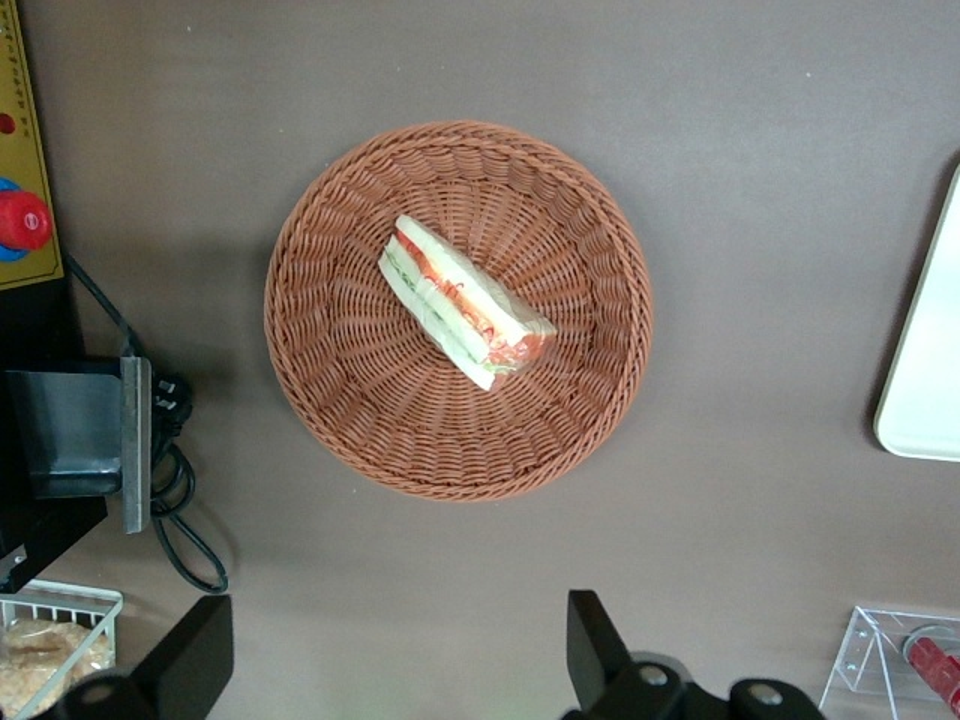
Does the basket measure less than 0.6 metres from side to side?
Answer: Yes
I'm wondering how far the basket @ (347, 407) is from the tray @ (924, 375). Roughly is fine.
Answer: 0.49 metres
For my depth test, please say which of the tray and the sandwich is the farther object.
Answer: The tray
